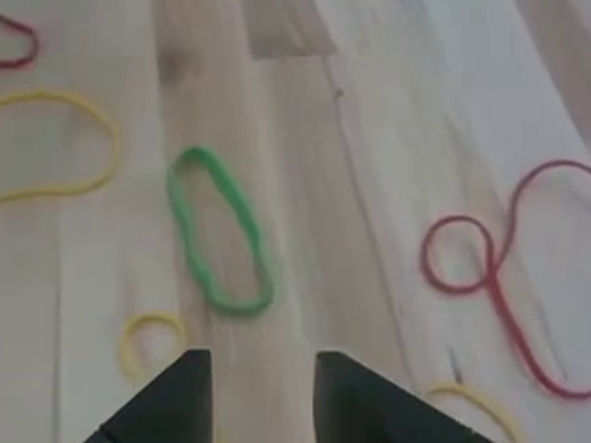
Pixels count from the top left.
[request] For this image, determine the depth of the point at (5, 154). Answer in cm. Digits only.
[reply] 26.4
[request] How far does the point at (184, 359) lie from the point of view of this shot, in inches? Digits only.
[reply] 3.9
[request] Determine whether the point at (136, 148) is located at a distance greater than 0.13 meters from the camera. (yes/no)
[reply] yes
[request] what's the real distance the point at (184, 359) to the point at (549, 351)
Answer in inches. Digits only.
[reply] 7.1
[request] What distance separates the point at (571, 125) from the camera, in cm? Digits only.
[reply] 30.1
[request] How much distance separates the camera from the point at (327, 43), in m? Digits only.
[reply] 0.316
